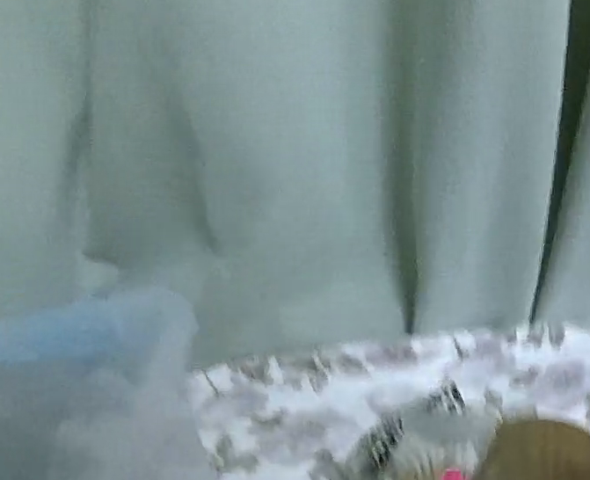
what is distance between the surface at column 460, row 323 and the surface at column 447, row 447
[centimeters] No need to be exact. 20 cm.
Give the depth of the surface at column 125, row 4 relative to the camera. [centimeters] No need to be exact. 34 cm.
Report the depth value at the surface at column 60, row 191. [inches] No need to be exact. 17 in.
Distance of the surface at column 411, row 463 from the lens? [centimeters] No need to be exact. 29 cm.
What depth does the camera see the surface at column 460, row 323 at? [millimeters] 453 mm.
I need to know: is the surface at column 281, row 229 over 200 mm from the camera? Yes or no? Yes.
